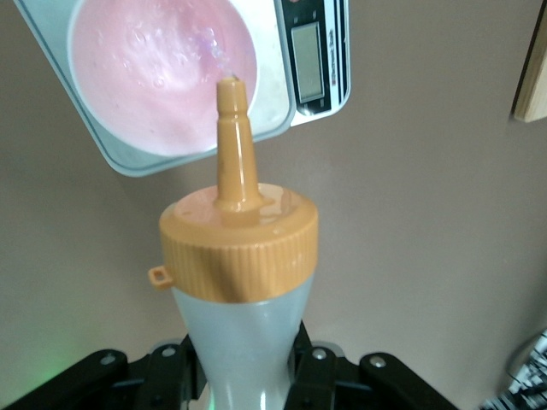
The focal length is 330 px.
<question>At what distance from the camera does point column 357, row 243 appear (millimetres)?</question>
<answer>Approx. 422 mm.</answer>
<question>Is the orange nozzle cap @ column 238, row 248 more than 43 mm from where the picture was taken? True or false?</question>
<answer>True.</answer>
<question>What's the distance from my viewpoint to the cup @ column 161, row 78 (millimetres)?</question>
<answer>Approx. 207 mm.</answer>
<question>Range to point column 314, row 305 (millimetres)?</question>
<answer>Approx. 474 mm.</answer>
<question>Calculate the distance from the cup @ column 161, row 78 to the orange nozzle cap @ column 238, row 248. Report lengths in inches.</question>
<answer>Approx. 6.4 in.</answer>
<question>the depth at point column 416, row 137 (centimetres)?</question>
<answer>Approx. 35.0 cm.</answer>
